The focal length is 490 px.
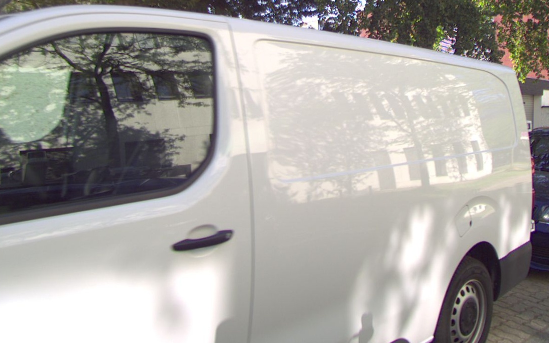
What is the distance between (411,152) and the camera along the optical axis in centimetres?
255

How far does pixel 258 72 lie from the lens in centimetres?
169

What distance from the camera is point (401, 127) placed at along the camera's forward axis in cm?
250

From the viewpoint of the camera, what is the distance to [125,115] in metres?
1.55

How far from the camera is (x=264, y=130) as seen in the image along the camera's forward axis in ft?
5.43

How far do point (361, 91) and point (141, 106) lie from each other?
3.42 ft

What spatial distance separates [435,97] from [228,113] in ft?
4.71

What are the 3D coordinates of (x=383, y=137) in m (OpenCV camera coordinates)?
(0.53, -0.16, 2.38)

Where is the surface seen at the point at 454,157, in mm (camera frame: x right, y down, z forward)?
(1008, -78, 2781)

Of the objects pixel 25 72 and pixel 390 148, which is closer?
pixel 25 72

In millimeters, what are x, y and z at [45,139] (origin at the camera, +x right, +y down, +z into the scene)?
(-759, -104, 1634)

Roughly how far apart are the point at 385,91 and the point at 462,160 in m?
0.71

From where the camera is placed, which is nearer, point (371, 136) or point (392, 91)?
point (371, 136)

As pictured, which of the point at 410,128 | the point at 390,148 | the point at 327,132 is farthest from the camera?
the point at 410,128

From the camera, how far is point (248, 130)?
1.69 meters

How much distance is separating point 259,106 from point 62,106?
0.64 metres

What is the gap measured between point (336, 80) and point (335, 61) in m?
0.08

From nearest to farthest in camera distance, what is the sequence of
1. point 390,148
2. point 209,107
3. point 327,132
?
point 209,107
point 327,132
point 390,148

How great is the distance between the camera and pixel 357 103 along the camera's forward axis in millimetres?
2127

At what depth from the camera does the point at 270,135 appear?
194 centimetres

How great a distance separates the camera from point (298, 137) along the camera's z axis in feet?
6.71

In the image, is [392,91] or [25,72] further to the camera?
[392,91]

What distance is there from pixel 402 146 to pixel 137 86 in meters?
1.42
